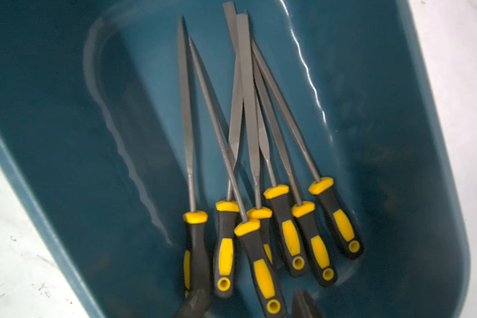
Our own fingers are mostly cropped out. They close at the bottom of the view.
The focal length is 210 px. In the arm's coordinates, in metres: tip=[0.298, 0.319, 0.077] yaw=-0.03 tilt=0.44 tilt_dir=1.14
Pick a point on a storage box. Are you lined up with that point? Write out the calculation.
Storage box: at (427, 157)
Where the gripper would land: (239, 259)
Offset right in the image ~ 0.085 m
Offset up in the image ~ 0.063 m
Image right, in the arm's axes = (cos(yaw), sin(yaw)) = (cos(-0.03), sin(-0.03)) = (1.000, -0.030)
Image up, in the arm's axes = (-sin(yaw), cos(yaw)) = (0.030, 1.000)
Move = offset right * image right + offset up * image up = 0.085 * (1.000, -0.030) + 0.063 * (0.030, 1.000) = (0.087, 0.060) m
Goal = tip + move = (0.298, 0.319) + (0.087, 0.060) = (0.385, 0.379) m
Distance to move = sqrt(0.087**2 + 0.060**2) = 0.106 m
Lined up (within 0.02 m)? 0.106 >= 0.02, so no
